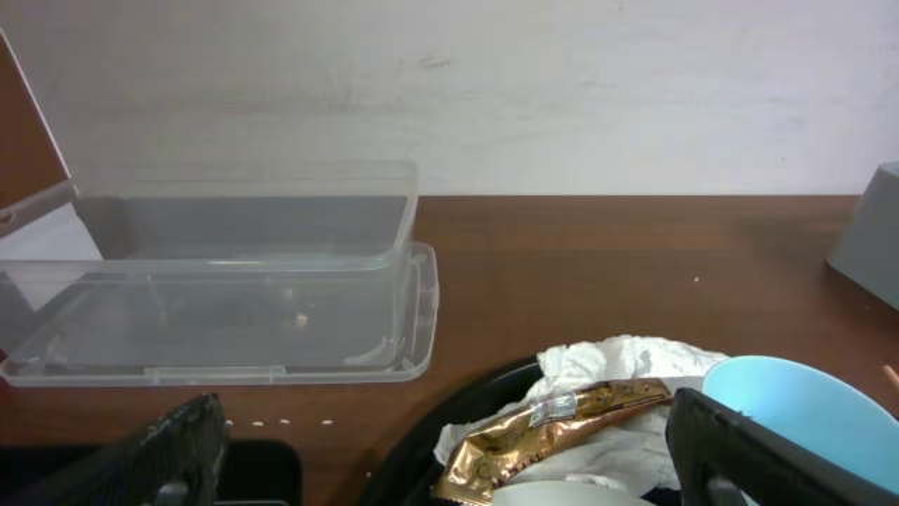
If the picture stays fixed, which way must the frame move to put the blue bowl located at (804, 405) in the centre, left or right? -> right
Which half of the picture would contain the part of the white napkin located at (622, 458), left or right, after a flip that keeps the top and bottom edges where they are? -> left
